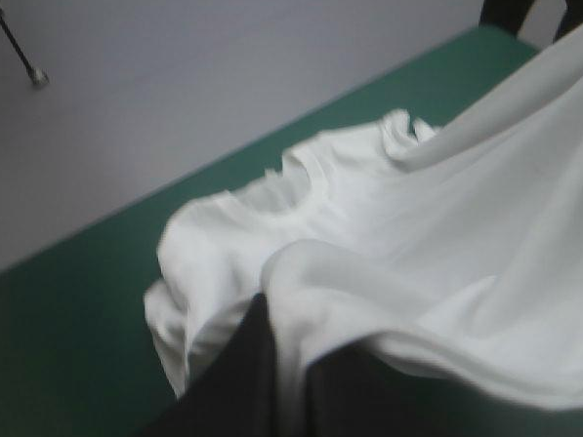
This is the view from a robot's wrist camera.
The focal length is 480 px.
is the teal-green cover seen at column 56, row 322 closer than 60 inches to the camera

yes

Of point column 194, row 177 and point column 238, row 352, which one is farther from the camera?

point column 194, row 177

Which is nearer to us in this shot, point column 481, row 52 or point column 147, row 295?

point column 147, row 295

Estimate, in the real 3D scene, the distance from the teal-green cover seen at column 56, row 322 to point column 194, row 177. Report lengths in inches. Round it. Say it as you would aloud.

eleven inches

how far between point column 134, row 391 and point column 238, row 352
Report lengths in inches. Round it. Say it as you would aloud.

twenty inches

